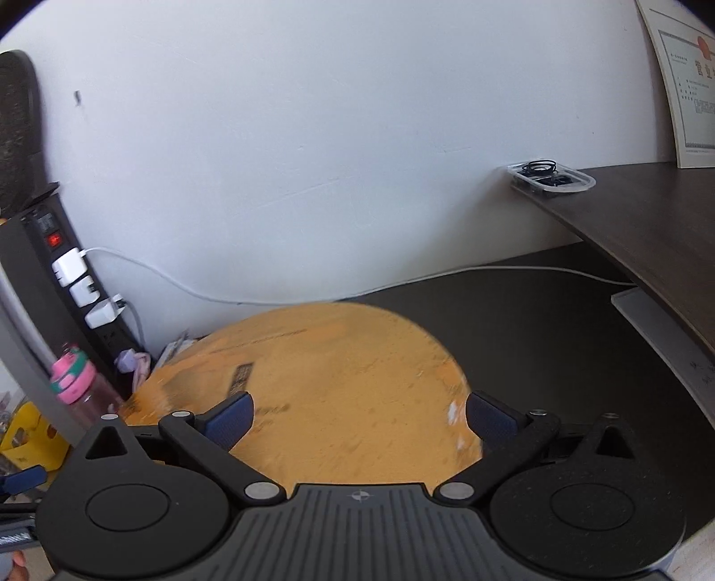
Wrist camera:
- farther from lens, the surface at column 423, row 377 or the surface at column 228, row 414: The surface at column 423, row 377.
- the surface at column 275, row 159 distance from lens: 40.7 cm.
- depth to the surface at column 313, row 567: 3.8 cm.
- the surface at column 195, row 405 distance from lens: 26.2 cm.
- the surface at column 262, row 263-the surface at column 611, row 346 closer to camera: The surface at column 611, row 346.
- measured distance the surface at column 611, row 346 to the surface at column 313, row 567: 37.9 cm.
